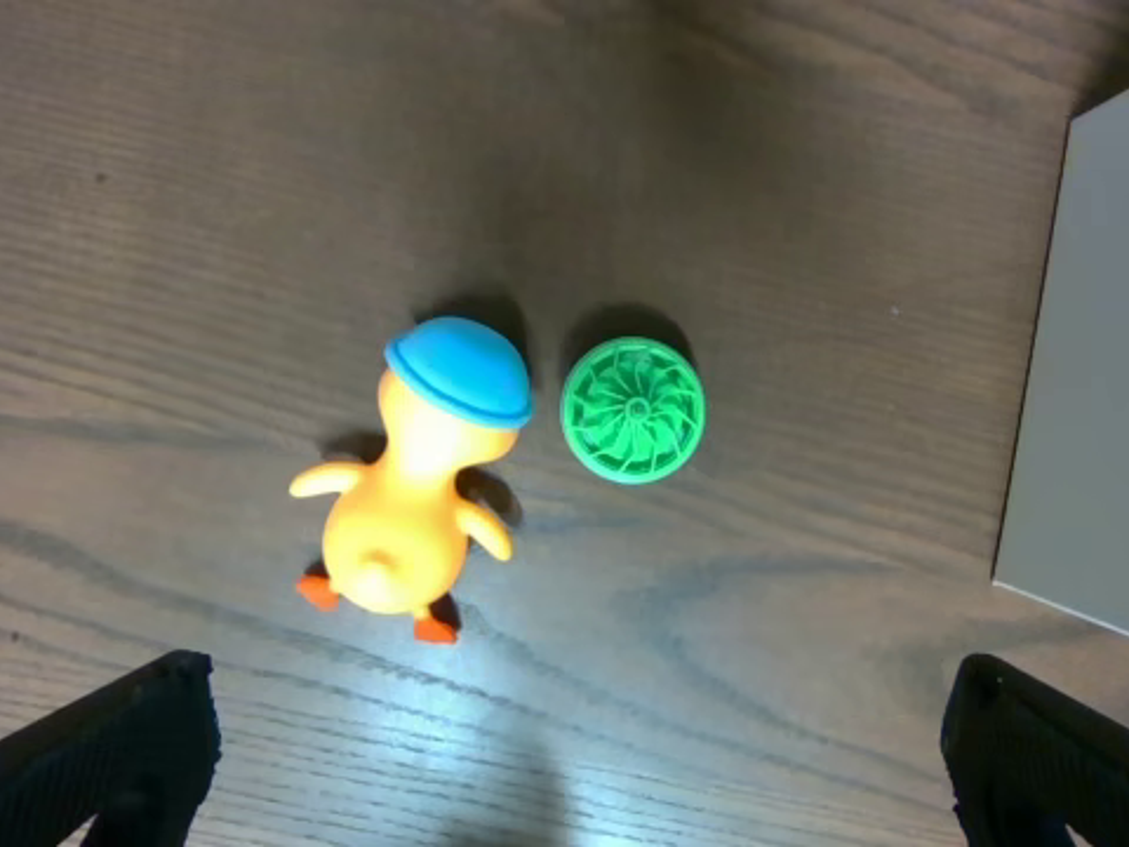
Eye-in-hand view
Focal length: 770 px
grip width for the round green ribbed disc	0.050 m.
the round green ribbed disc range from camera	0.269 m.
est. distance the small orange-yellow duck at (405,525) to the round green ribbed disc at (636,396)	0.090 m.
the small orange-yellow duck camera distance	0.253 m.
